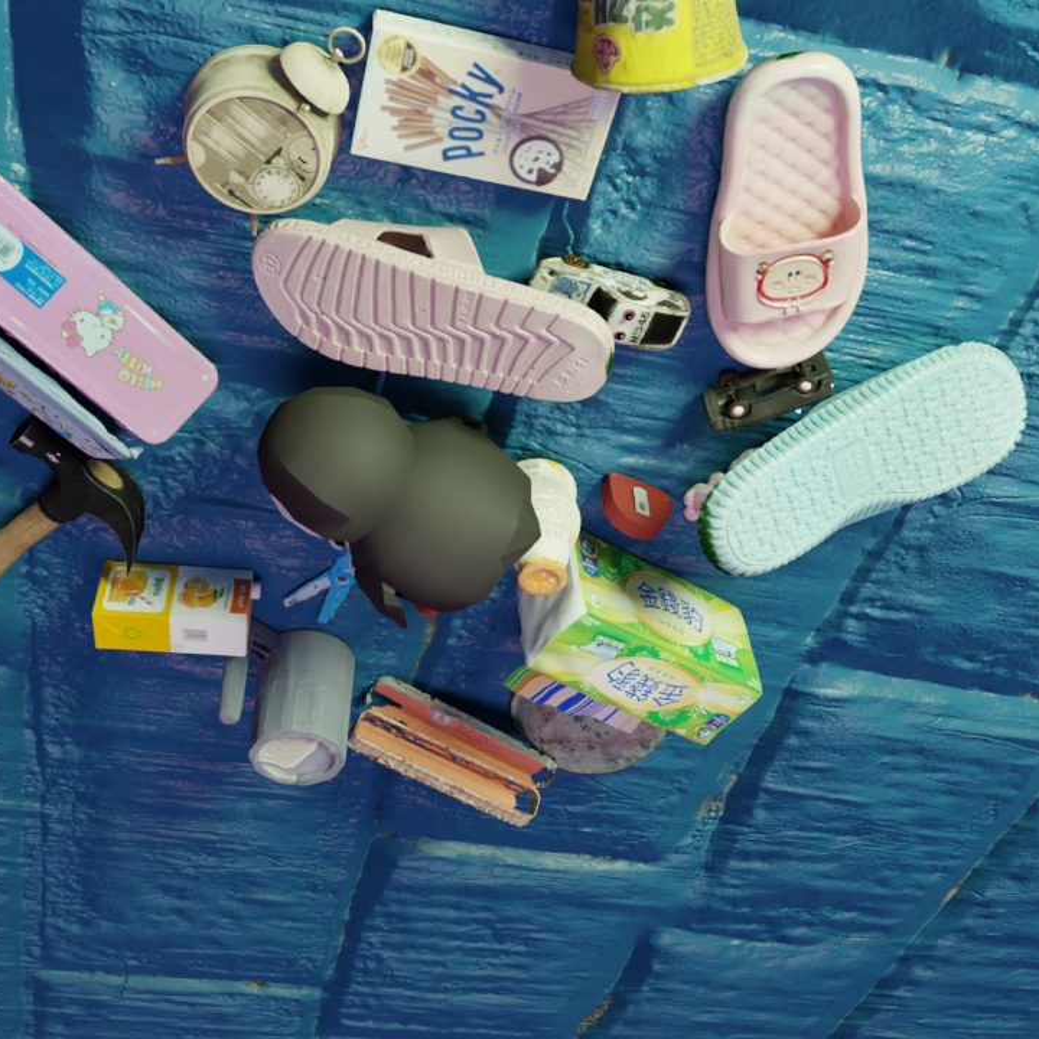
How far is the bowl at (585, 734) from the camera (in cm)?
120.2
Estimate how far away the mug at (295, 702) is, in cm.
110.3
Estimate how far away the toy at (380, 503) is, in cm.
90.2
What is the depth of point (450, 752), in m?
1.152
